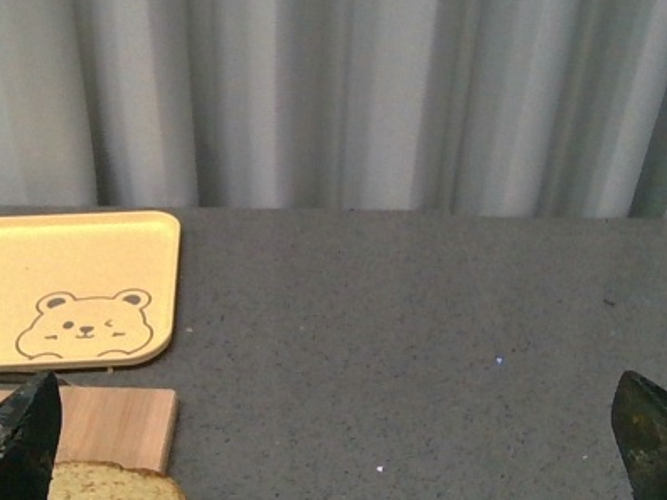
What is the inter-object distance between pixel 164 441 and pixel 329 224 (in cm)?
33.6

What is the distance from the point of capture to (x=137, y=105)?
66.7cm

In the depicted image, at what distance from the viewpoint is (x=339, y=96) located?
71.5cm

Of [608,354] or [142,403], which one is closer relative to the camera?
[142,403]

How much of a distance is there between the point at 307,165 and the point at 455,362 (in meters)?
0.31

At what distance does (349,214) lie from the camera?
72.2 cm

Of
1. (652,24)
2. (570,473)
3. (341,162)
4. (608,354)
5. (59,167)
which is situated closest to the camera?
(570,473)

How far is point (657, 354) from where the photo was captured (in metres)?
0.55

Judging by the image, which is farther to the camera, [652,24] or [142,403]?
[652,24]

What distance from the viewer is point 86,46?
0.66 m

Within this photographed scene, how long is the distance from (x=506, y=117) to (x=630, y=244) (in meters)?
0.18

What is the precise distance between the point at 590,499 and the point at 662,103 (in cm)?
45.8

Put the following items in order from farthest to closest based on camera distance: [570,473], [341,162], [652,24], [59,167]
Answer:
[341,162] > [59,167] > [652,24] > [570,473]

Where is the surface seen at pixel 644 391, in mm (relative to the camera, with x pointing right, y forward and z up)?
(43, 98, -20)

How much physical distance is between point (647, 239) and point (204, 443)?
19.58 inches

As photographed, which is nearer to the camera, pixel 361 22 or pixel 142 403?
pixel 142 403

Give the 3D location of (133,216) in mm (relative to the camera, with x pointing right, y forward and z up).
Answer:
(-206, 674, 35)

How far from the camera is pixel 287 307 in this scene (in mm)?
568

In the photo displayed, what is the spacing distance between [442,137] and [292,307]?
27.8cm

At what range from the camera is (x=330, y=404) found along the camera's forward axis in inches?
18.59

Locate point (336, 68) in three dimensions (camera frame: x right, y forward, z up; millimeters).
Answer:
(1, 699, 190)

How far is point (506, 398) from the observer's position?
49.0 cm

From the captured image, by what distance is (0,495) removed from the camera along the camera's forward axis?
0.08 metres
